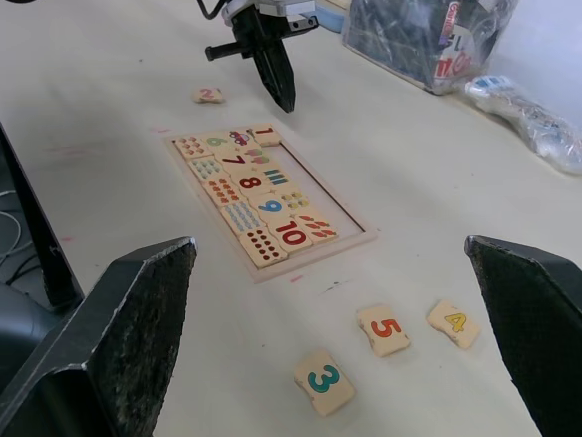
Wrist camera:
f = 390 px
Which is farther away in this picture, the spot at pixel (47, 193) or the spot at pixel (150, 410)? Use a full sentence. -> Of the spot at pixel (47, 193) and the spot at pixel (150, 410), the one farther from the camera is the spot at pixel (47, 193).
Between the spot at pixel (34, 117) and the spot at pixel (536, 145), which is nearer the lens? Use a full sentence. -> Of the spot at pixel (536, 145) and the spot at pixel (34, 117), the lower depth value goes to the spot at pixel (34, 117).
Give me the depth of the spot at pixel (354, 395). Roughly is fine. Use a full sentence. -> The spot at pixel (354, 395) has a depth from the camera of 24 centimeters.
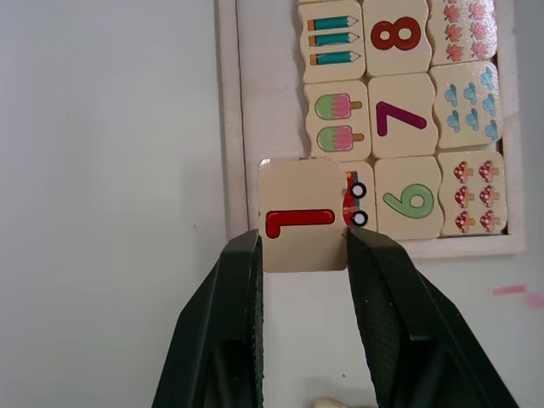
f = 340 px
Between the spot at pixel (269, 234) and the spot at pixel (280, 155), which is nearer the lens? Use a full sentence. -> Of the spot at pixel (280, 155) and the spot at pixel (269, 234), the lower depth value goes to the spot at pixel (269, 234).
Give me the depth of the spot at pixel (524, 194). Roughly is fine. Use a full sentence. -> The spot at pixel (524, 194) has a depth from the camera of 14 centimeters.
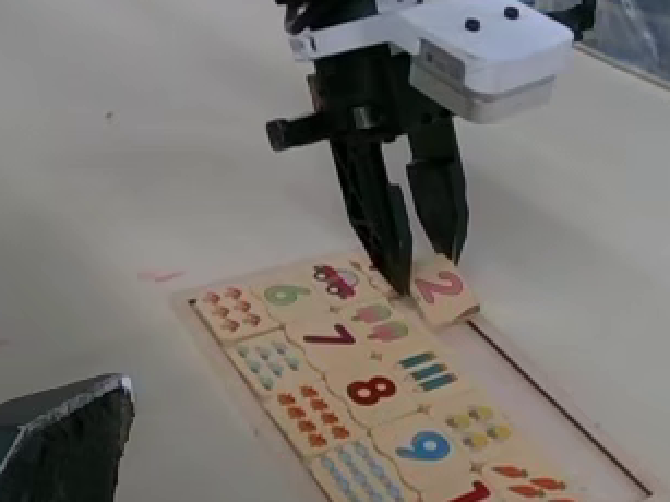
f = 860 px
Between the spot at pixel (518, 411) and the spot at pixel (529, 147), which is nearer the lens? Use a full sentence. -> Of the spot at pixel (529, 147) and the spot at pixel (518, 411), the lower depth value goes to the spot at pixel (518, 411).
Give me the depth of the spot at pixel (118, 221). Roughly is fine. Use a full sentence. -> The spot at pixel (118, 221) has a depth from the camera of 45 centimeters.
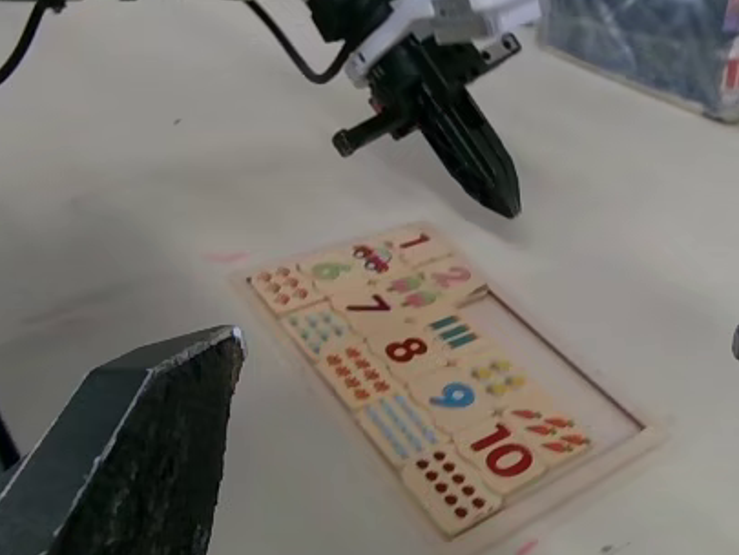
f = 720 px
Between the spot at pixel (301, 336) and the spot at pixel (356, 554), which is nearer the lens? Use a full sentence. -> Of the spot at pixel (356, 554) and the spot at pixel (301, 336), the lower depth value goes to the spot at pixel (356, 554).
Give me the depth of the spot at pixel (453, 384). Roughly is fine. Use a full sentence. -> The spot at pixel (453, 384) has a depth from the camera of 33 centimeters.
